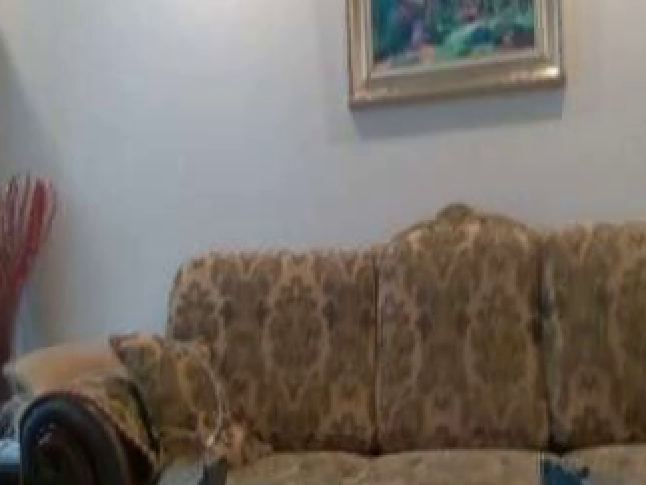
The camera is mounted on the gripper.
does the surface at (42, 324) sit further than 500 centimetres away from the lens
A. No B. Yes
A. No
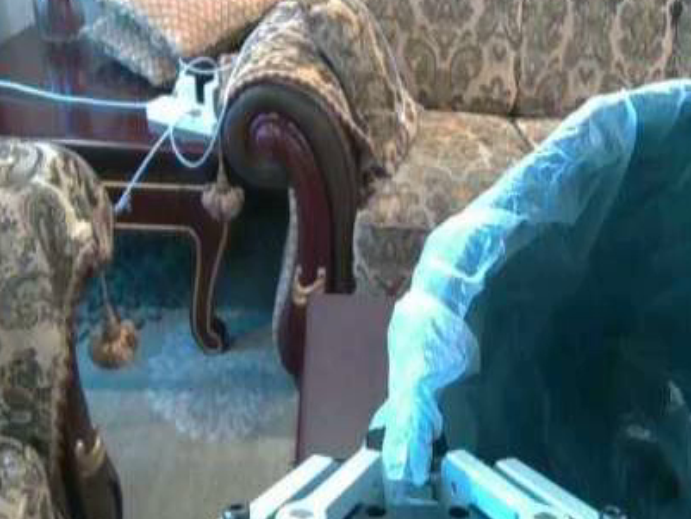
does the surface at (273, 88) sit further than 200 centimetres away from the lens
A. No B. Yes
A. No
